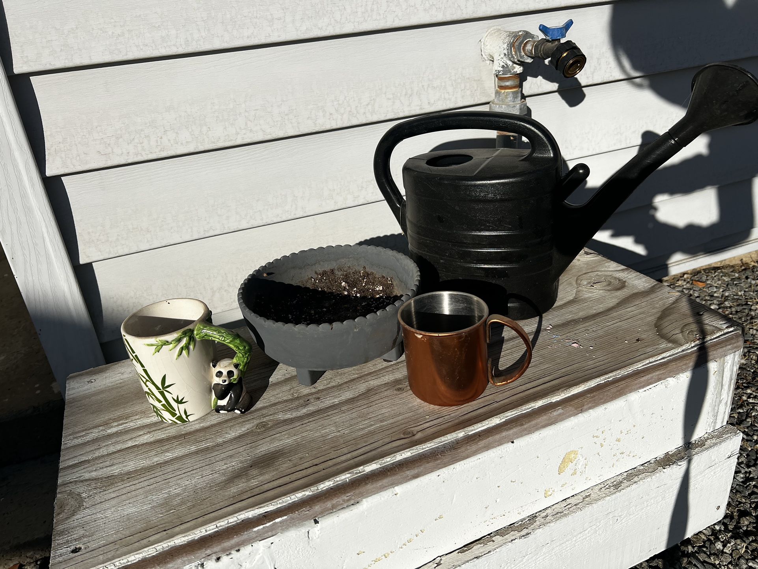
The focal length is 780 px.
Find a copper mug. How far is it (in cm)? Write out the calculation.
Pixel: (452, 347)
Endpoints: (412, 298), (484, 391)
Span in the image = sqrt((484 - 412)**2 + (391 - 298)**2) = 118 px
Real span ~ 11.6 cm
Distance from the camera = focal length * real span / span in the image = 780 * 11.6 / 118 = 76.7 cm
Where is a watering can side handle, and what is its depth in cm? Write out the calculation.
Pixel: (452, 123)
Endpoints: (374, 165), (539, 123)
Span in the image = sqrt((539 - 374)**2 + (165 - 123)**2) = 170 px
Real span ~ 18.5 cm
Distance from the camera = focal length * real span / span in the image = 780 * 18.5 / 170 = 84.9 cm
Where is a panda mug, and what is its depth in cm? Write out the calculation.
Pixel: (185, 360)
Endpoints: (138, 310), (236, 412)
Span in the image = sqrt((236 - 138)**2 + (412 - 310)**2) = 141 px
Real span ~ 14.3 cm
Distance from the camera = focal length * real span / span in the image = 780 * 14.3 / 141 = 79.1 cm
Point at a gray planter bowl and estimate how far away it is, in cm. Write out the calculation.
Pixel: (336, 334)
Endpoints: (252, 334), (417, 287)
Span in the image = sqrt((417 - 252)**2 + (334 - 287)**2) = 172 px
Real span ~ 17.6 cm
Distance from the camera = focal length * real span / span in the image = 780 * 17.6 / 172 = 79.8 cm
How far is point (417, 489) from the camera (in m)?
0.74
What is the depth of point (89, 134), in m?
0.92
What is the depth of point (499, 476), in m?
0.78
